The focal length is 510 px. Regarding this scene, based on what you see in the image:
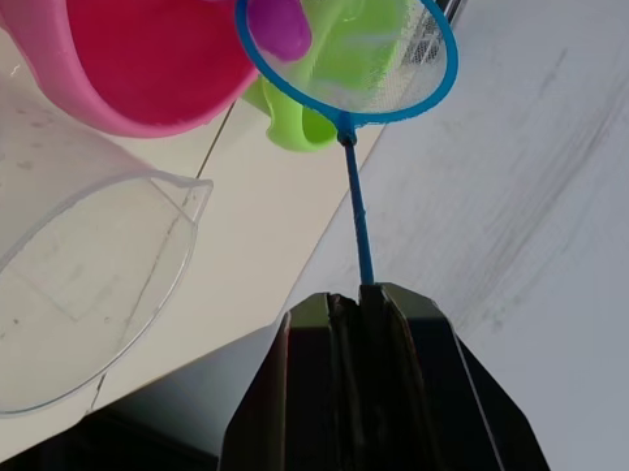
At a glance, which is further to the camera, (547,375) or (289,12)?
(547,375)

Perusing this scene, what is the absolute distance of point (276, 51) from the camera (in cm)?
16.4

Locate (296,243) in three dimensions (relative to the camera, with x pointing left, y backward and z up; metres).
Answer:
(0.021, -0.596, -0.010)

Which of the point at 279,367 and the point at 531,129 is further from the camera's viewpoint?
the point at 531,129

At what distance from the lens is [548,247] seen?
2.137ft

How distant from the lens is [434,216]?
698mm

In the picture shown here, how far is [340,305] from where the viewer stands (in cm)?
8.4

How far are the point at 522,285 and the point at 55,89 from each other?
63.7 centimetres

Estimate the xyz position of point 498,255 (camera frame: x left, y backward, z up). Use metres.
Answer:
(-0.244, -0.674, -0.027)

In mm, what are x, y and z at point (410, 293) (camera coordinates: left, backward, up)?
(-16, -85, -10)

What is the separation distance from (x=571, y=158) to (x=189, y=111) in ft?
1.93

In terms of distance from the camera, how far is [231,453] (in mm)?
61

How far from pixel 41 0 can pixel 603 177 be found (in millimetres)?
658

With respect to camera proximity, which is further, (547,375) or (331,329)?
(547,375)

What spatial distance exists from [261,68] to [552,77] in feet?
1.92

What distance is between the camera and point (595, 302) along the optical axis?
635 millimetres

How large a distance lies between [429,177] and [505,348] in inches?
9.93

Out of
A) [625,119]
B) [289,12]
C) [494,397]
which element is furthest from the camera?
[625,119]

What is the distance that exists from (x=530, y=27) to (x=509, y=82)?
0.227ft

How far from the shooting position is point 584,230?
636 millimetres

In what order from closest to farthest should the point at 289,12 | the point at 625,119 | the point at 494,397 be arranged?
the point at 494,397 → the point at 289,12 → the point at 625,119

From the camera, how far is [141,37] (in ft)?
0.60

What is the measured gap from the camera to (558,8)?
0.62 metres
